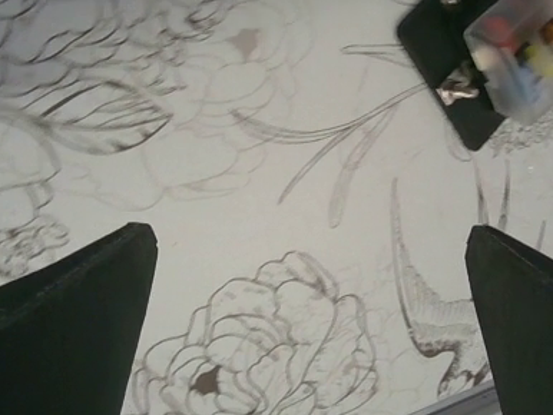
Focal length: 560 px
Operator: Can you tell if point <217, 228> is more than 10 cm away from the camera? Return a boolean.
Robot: true
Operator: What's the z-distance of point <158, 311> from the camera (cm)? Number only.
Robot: 24.1
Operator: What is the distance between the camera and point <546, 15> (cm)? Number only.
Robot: 24.0
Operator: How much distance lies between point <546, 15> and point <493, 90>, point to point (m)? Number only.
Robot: 0.041
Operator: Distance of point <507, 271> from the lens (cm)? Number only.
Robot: 11.5
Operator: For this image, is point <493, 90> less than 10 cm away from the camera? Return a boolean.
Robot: false
